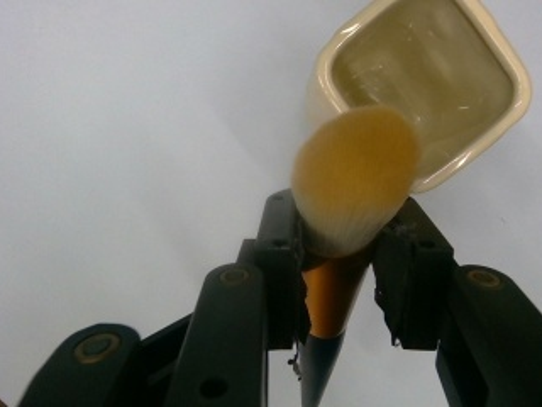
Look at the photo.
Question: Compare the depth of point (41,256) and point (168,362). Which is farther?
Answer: point (41,256)

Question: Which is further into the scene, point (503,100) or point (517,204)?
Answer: point (517,204)

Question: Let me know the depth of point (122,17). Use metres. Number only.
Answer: 0.263

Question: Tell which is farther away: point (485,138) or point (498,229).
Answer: point (498,229)

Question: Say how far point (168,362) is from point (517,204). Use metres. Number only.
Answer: 0.291

